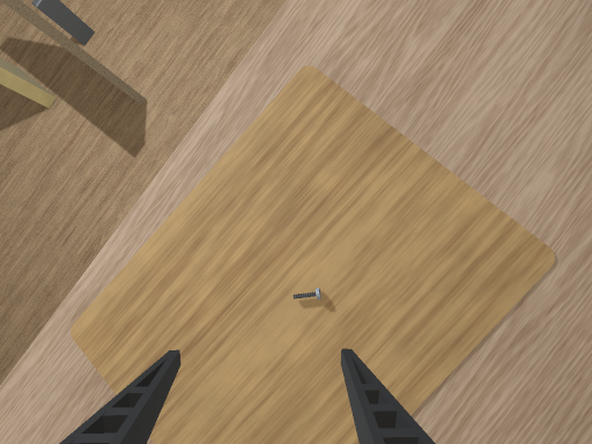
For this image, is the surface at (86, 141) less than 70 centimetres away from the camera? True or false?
false
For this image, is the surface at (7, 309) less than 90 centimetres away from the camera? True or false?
false
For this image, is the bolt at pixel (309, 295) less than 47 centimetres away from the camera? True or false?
true
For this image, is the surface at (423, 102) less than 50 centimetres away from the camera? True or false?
true
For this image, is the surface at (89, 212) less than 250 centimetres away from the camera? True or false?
true
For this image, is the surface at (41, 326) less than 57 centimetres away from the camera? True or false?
false
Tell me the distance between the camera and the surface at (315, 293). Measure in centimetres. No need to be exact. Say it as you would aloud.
twenty-five centimetres
